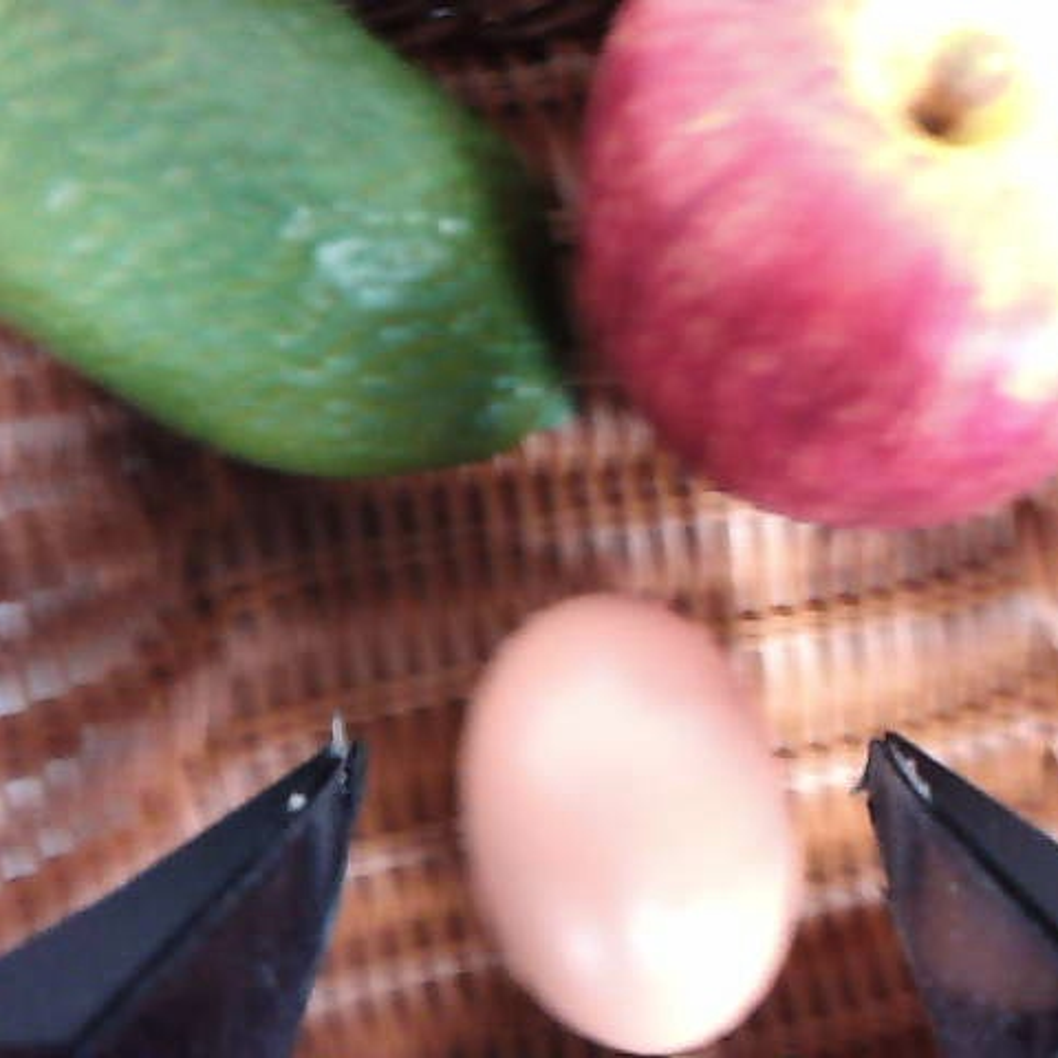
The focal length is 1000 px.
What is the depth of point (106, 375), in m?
0.106
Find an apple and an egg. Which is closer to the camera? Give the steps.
Apple: pixel (909, 247), depth ≈ 8.2 cm
Egg: pixel (633, 858), depth ≈ 11.7 cm
Depths: 8.2 < 11.7
Closer: apple
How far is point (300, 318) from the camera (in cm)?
10.2
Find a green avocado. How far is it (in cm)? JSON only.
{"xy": [217, 199], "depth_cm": 9.6}
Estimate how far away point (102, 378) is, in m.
0.107
